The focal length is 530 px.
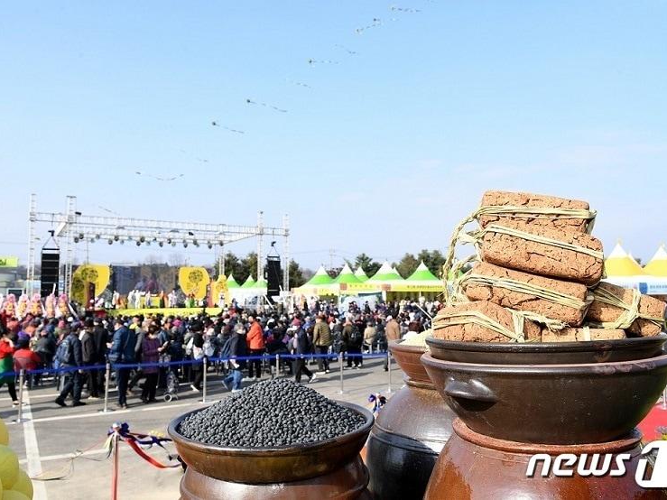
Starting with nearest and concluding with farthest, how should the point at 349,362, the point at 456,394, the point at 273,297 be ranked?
the point at 456,394, the point at 349,362, the point at 273,297

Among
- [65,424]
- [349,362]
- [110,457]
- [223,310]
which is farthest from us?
[223,310]

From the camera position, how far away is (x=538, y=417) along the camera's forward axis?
1.89 metres

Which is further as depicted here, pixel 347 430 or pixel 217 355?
pixel 217 355

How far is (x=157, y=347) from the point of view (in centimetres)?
1195

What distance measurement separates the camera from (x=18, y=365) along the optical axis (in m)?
10.9

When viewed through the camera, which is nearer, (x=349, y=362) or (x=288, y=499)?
(x=288, y=499)

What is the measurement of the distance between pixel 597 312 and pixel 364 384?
1209 cm

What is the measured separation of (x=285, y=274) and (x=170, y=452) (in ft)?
101

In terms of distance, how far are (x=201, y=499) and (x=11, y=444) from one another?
25.5 ft

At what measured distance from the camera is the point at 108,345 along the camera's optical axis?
13469 mm

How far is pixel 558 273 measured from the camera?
205 cm

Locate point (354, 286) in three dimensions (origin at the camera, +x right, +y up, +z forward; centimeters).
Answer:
(140, -246, 3562)

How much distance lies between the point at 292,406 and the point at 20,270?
243 ft

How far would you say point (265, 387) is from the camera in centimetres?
291

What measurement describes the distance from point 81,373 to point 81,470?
4.78m

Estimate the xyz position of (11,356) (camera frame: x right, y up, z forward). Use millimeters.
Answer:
(-6574, -2165, 10805)

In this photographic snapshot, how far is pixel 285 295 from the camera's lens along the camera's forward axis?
117ft

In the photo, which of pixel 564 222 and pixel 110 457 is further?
pixel 110 457

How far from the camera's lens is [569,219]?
2154 millimetres

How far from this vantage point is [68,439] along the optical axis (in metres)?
8.68

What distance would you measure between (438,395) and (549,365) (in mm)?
1515

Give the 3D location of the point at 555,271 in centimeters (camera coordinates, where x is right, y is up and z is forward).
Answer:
(86, -8, 205)
